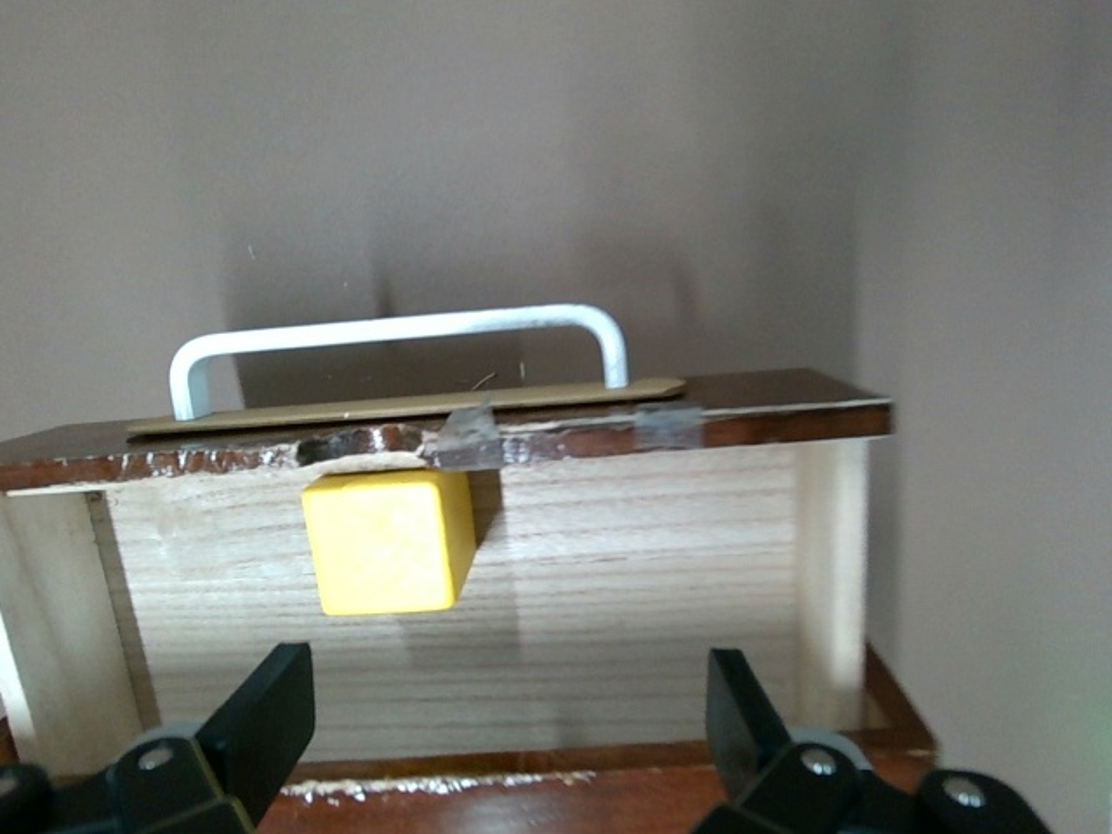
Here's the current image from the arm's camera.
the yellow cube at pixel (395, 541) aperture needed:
6.1 centimetres.
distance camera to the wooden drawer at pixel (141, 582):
29.9 centimetres.
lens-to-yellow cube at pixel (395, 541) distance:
23.5 centimetres.
